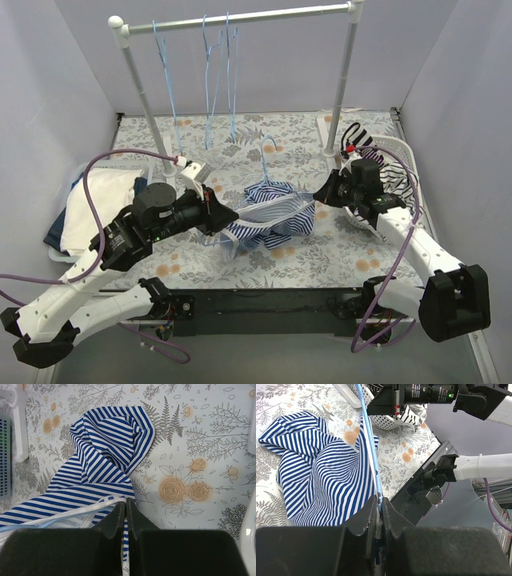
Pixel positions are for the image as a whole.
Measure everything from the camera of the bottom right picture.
Prompt: How far back from the lens is the point at x=432, y=398? I need it in centimeters. Just the number.
Response: 32.5

Prompt: If you stretched a string from the point at x=491, y=449 straight to the point at x=275, y=410, how long would it be? I need it in centimeters. Just the number.
Response: 80.1

Prompt: Work out which of the point at x=275, y=410 and the point at x=300, y=512 is closer to the camera.
Response: point at x=300, y=512

